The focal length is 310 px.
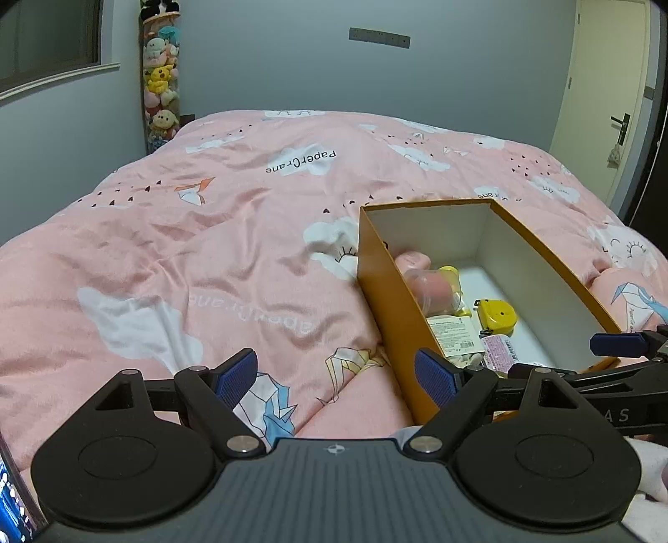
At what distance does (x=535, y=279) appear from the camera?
1.166 feet

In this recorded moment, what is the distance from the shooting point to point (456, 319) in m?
0.355

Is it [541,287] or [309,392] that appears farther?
[541,287]

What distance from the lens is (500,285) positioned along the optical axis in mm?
435

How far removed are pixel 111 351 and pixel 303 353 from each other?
0.653 feet

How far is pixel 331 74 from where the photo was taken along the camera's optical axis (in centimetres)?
178.7

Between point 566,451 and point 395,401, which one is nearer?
point 566,451

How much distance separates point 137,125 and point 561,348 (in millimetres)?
2405

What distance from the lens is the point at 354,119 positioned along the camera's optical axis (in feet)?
3.893

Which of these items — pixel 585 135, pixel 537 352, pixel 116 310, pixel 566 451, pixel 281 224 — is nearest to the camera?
pixel 566 451

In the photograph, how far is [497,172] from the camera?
0.914 m

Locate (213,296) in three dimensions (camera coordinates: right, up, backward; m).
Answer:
(-0.145, -0.019, -0.351)

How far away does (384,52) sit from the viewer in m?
1.699

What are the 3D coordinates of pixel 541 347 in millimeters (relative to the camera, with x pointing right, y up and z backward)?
(277, -90, -345)

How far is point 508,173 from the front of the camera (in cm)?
93.2

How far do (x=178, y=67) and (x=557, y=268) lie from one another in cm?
238.1

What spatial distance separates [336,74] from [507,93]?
1.350 metres
